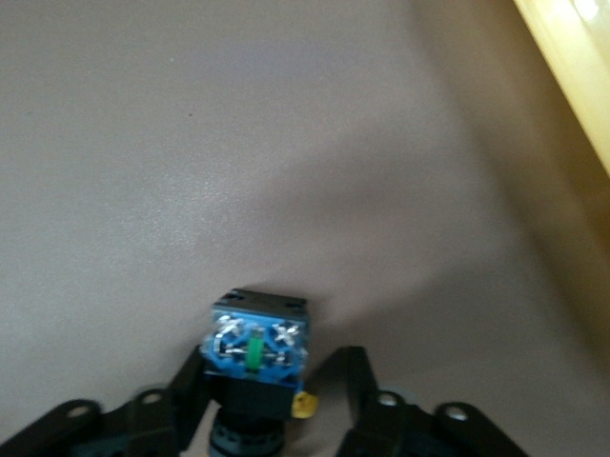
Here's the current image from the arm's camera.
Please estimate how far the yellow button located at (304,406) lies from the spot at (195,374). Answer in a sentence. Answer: That's roughly 4.3 cm.
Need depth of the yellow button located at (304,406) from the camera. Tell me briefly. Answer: About 14.0 cm from the camera.
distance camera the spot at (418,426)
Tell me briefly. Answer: Roughly 10.8 cm from the viewpoint.
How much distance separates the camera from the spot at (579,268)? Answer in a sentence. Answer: I'd estimate 14.6 cm.
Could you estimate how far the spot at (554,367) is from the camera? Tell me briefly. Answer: Somewhere near 15.1 cm.
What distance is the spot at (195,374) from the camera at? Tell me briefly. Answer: Looks like 13.2 cm.
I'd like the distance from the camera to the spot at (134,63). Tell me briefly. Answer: Approximately 15.3 cm.
